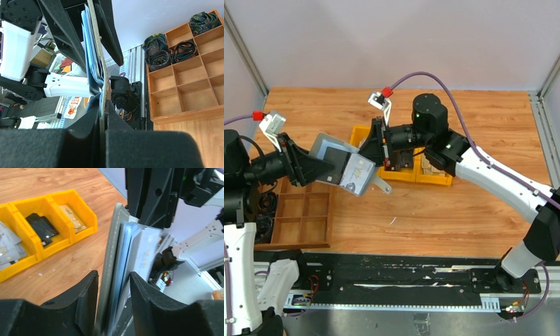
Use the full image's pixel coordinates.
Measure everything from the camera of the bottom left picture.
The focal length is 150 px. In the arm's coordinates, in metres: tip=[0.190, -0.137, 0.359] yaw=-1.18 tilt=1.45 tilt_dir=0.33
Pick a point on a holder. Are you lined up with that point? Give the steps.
Holder: at (115, 262)
Where the gripper would land, going straight down: (53, 319)
Error right in the picture ≈ -0.010 m (as if seen from straight overhead; perspective puts the point's pixel right of the landing spot)
Error up in the picture ≈ -0.003 m
Picture right, in the arm's axes = (cos(yaw), sin(yaw)) = (cos(-1.18), sin(-1.18)) = (0.381, -0.925)
Picture up, in the arm's axes = (-sin(yaw), cos(yaw)) = (0.925, 0.381)
Move = error right × picture right + error up × picture up = -0.010 × (0.381, -0.925) + (-0.003) × (0.925, 0.381) = (-0.007, 0.008) m
Target = tip + move = (0.190, -0.137) + (-0.007, 0.008) = (0.183, -0.129) m
Distance to move = √((-0.007)² + 0.008²) = 0.011 m
Lined up (within 0.02 m)? 0.011 < 0.02, so yes
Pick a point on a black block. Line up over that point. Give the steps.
Black block: at (42, 229)
Where the gripper would land, going straight down: (53, 319)
Error right in the picture ≈ -0.099 m
Error up in the picture ≈ 0.267 m
Picture right, in the arm's axes = (cos(yaw), sin(yaw)) = (cos(-1.18), sin(-1.18)) = (0.381, -0.925)
Picture up, in the arm's axes = (-sin(yaw), cos(yaw)) = (0.925, 0.381)
Move = error right × picture right + error up × picture up = -0.099 × (0.381, -0.925) + 0.267 × (0.925, 0.381) = (0.209, 0.193) m
Target = tip + move = (0.190, -0.137) + (0.209, 0.193) = (0.399, 0.056) m
Distance to move = √(0.209² + 0.193²) = 0.284 m
Lined up already (within 0.02 m)? 0.284 ≥ 0.02, so no
